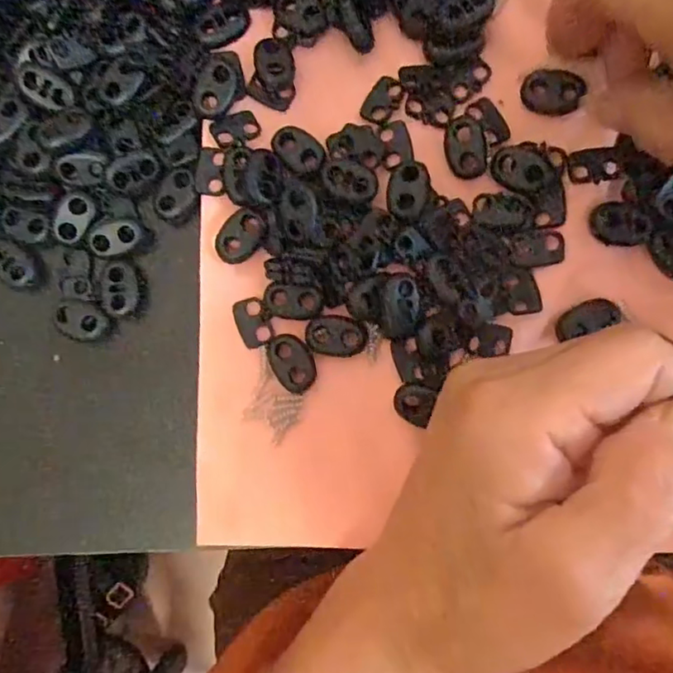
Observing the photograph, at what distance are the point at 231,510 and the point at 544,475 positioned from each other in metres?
0.11

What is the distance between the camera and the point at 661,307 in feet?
0.67

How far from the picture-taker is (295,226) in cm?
20.7

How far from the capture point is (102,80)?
21.7 cm

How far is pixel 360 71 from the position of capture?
218mm

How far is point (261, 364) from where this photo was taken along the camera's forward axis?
0.703 feet

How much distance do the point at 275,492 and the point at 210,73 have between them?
0.514 feet

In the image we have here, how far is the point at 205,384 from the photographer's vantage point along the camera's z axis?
0.694 feet

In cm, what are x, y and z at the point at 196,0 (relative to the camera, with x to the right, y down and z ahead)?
(-5.2, -12.4, 21.4)

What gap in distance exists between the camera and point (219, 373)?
0.21 metres

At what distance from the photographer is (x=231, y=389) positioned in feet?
0.70

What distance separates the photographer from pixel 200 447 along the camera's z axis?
20.9cm

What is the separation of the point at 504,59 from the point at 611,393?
0.453ft

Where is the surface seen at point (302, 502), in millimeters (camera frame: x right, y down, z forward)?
(-12, 60, 209)

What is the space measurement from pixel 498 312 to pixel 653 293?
0.181 ft

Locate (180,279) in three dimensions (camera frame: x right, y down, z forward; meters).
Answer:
(-0.059, -0.022, 0.218)

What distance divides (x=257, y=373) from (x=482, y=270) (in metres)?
0.09

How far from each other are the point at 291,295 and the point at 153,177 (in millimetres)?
69
